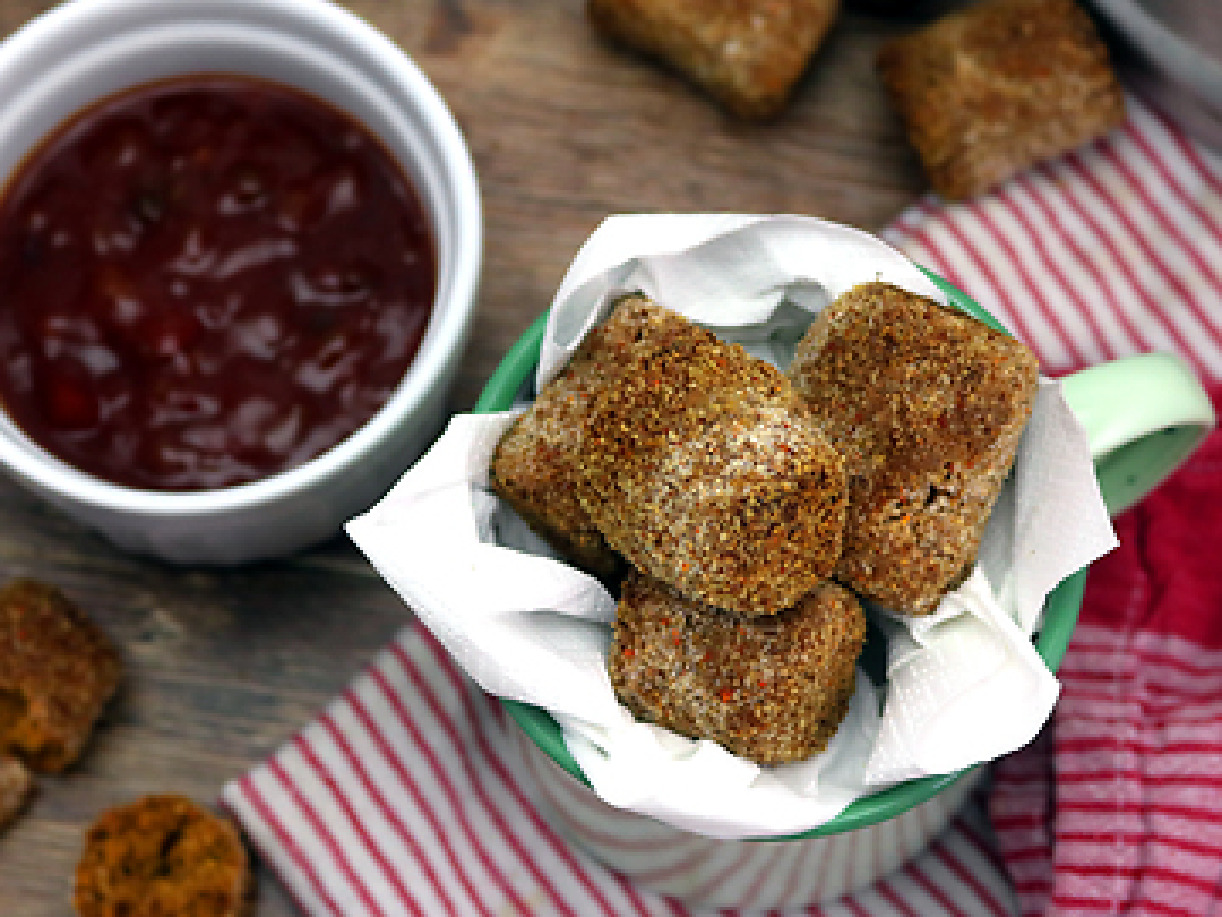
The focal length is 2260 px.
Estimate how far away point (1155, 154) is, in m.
0.408
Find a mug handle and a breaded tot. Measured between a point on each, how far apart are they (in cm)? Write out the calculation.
Mug handle: pixel (1138, 422), depth ≈ 31.7 cm
Breaded tot: pixel (914, 436), depth ≈ 30.3 cm
Gap across the image ≈ 3.4 cm
Depth gap = 31.7 - 30.3 = 1.4 cm
Total distance = √(gap across the image² + depth gap²) = √(3.4² + 1.4²) = 3.7 cm
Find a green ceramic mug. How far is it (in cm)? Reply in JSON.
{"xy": [1128, 466], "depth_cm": 34.4}
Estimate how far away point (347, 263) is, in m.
0.366
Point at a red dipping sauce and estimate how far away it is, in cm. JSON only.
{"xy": [201, 283], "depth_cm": 36.4}
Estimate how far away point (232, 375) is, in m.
0.362
